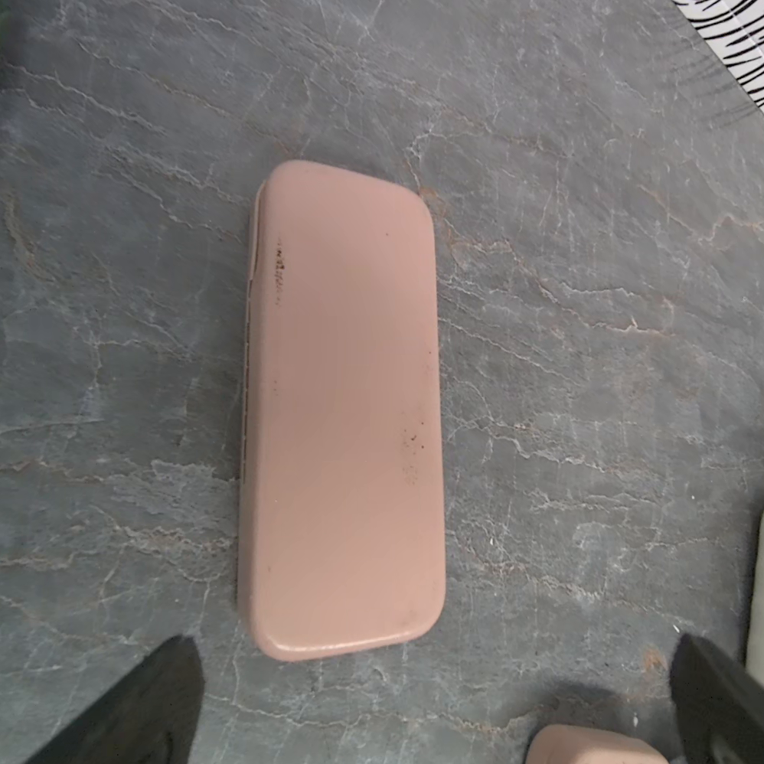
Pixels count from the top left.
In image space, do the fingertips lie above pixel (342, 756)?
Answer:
Yes.
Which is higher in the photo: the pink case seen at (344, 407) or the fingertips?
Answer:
The pink case seen at (344, 407).
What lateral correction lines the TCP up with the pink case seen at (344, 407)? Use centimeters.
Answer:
Left 3.3 centimeters.
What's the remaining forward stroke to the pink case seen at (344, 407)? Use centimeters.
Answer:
9.4 centimeters.
